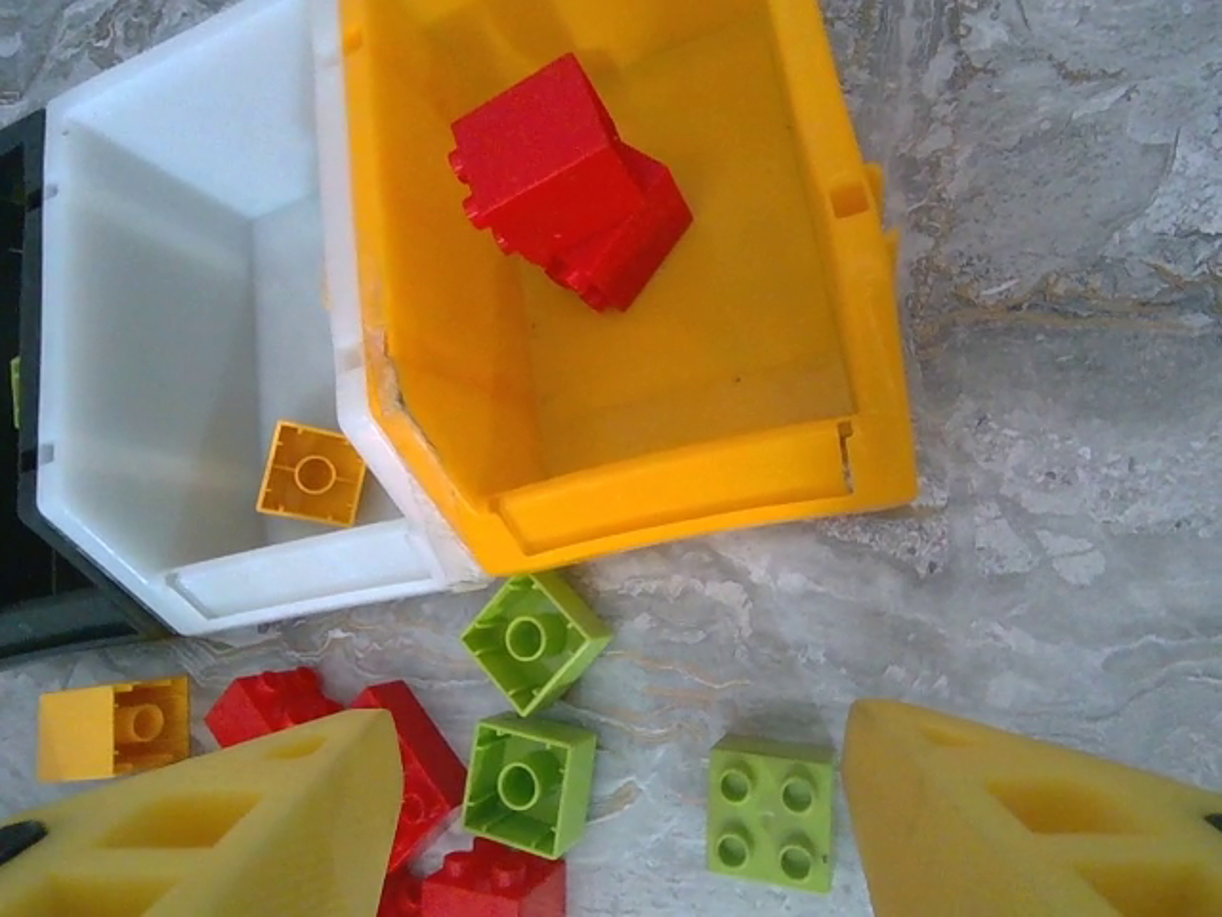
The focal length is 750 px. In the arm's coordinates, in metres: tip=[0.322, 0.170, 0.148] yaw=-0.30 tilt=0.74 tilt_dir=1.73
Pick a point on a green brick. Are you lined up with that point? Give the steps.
Green brick: at (770, 788)
Going straight down, the gripper lands at: (795, 669)
Offset right in the picture ≈ -0.005 m
Offset up in the picture ≈ -0.028 m
Picture right, in the arm's axes = (cos(yaw), sin(yaw)) = (cos(-0.30), sin(-0.30)) = (0.955, -0.296)
Picture up, in the arm's axes = (-sin(yaw), cos(yaw)) = (0.296, 0.955)
Move = offset right · picture right + offset up · picture up = -0.005 · (0.955, -0.296) + (-0.028) · (0.296, 0.955) = (-0.013, -0.025) m
Target = tip + move = (0.322, 0.170) + (-0.013, -0.025) = (0.309, 0.145) m
Distance to move = √((-0.013)² + (-0.025)²) = 0.028 m
Lined up (within 0.02 m)? 0.028 ≥ 0.02, so no
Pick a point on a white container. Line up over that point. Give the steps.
White container: at (184, 228)
Going straight down, the gripper lands at: (795, 669)
Offset right in the picture ≈ -0.209 m
Offset up in the picture ≈ 0.162 m
Picture right, in the arm's axes = (cos(yaw), sin(yaw)) = (cos(-0.30), sin(-0.30)) = (0.955, -0.296)
Picture up, in the arm's axes = (-sin(yaw), cos(yaw)) = (0.296, 0.955)
Move = offset right · picture right + offset up · picture up = -0.209 · (0.955, -0.296) + 0.162 · (0.296, 0.955) = (-0.152, 0.217) m
Target = tip + move = (0.322, 0.170) + (-0.152, 0.217) = (0.170, 0.387) m
Distance to move = √((-0.152)² + 0.217²) = 0.265 m
Lined up to begin with (within 0.02 m)? 0.265 ≥ 0.02, so no
